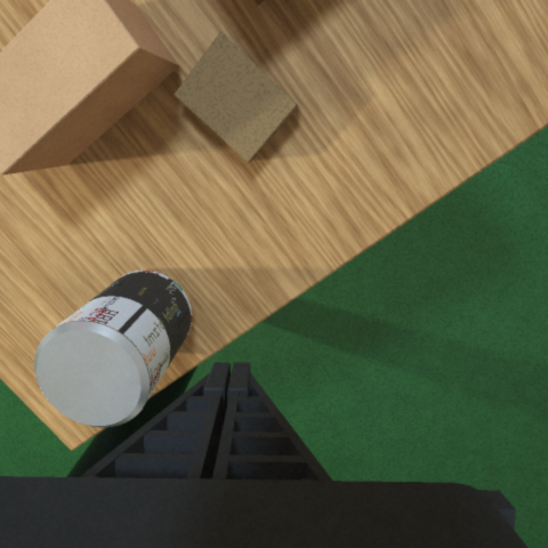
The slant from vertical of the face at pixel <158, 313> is 0°.
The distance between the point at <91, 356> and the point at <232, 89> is 19 cm.
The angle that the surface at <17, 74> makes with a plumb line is 90°.
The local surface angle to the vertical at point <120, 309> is 0°.
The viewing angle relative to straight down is 18°.
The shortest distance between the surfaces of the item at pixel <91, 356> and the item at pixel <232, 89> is 11 cm.
